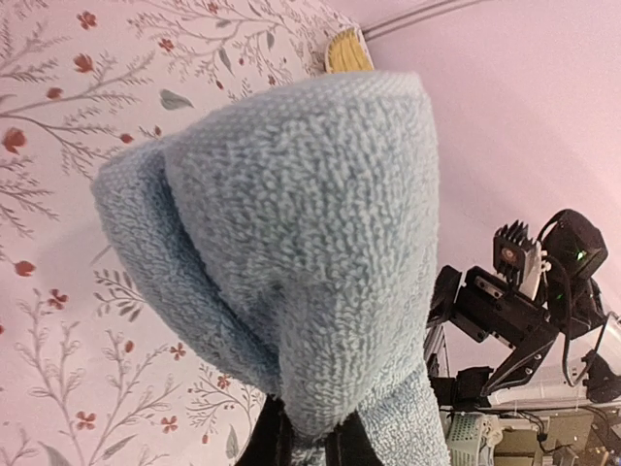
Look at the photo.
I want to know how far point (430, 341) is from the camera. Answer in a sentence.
Point (430, 341) sits 692 mm from the camera.

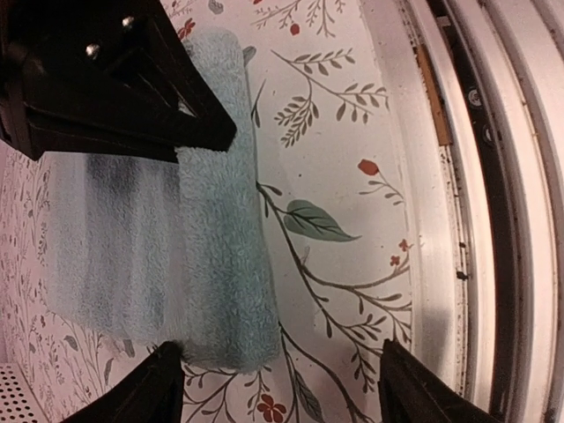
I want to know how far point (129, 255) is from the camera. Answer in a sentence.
Point (129, 255) sits 158 mm from the camera.

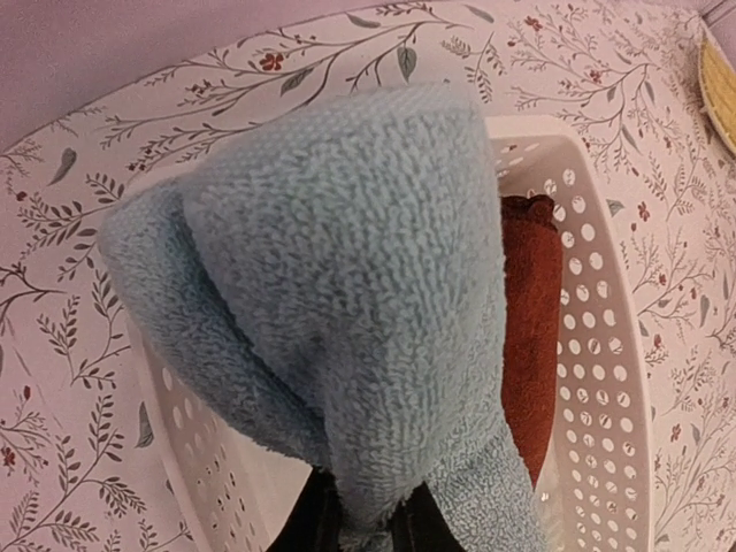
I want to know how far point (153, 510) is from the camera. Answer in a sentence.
Point (153, 510) sits 175 mm from the camera.

